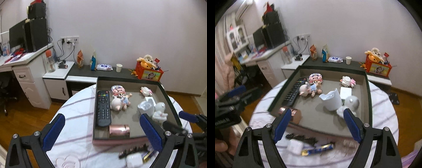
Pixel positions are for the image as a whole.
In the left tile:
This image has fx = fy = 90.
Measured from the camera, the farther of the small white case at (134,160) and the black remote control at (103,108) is the black remote control.
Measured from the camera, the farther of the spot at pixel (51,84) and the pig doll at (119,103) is the spot at pixel (51,84).
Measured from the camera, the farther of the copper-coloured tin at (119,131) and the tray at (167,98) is the tray.
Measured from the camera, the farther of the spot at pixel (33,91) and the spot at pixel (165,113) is the spot at pixel (33,91).
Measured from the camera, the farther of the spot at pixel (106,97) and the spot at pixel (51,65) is the spot at pixel (51,65).
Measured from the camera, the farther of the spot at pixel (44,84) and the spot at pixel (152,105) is the spot at pixel (44,84).
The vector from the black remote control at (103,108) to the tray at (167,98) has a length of 25.4 centimetres.
